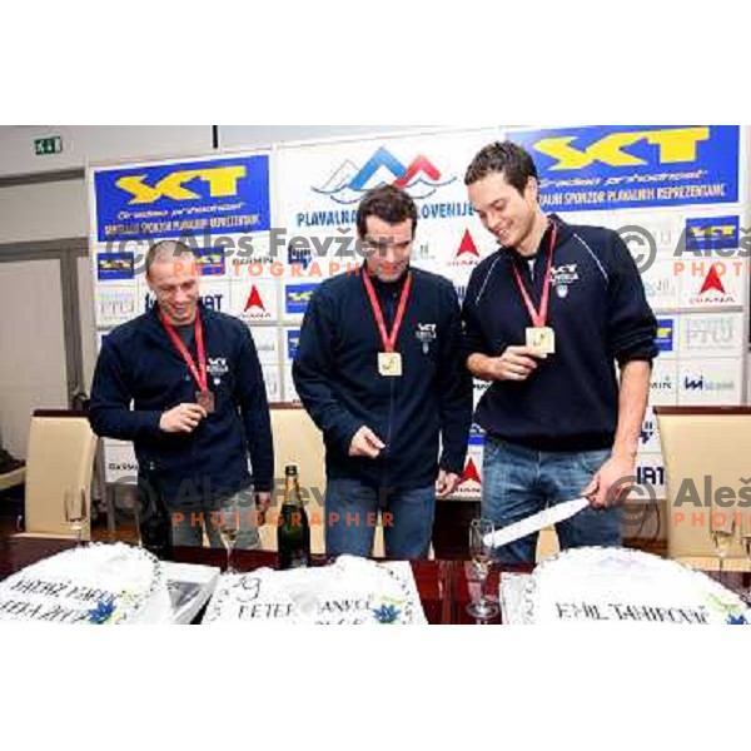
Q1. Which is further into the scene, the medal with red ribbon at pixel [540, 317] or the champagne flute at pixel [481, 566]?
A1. medal with red ribbon

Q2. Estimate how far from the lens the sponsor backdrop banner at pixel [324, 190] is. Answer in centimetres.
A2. 271

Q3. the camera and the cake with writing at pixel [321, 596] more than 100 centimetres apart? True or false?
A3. true

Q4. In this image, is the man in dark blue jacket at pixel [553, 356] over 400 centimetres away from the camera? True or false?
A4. false

